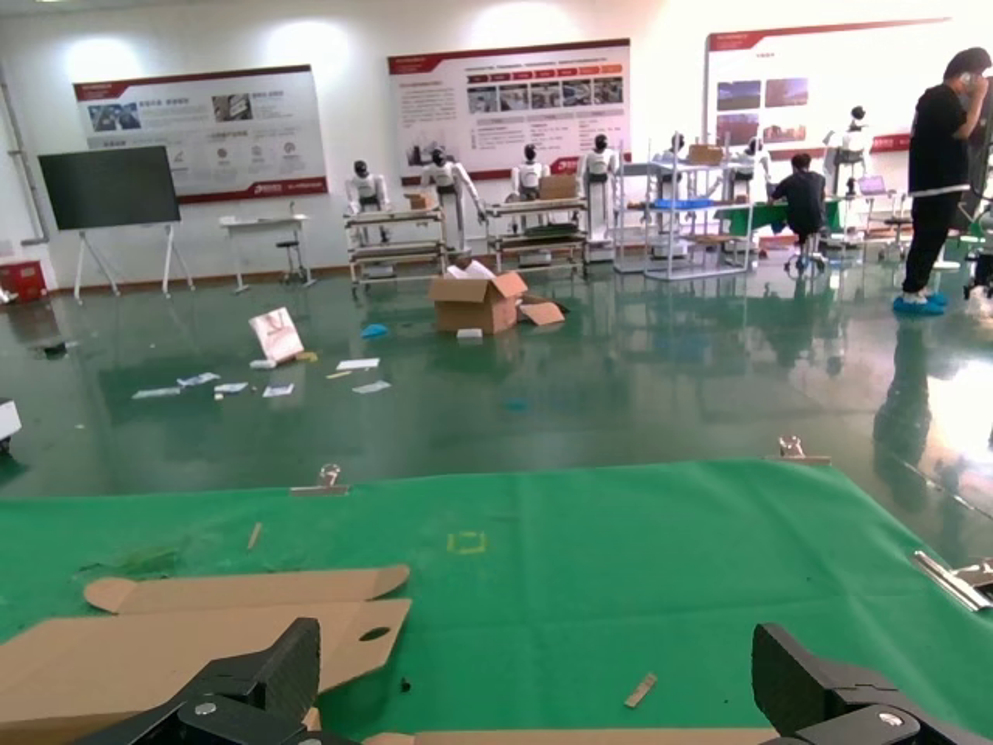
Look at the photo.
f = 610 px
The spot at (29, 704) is 4.3 cm above the work surface.
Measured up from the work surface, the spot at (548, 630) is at 0.0 cm.
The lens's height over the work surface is 34.3 cm.
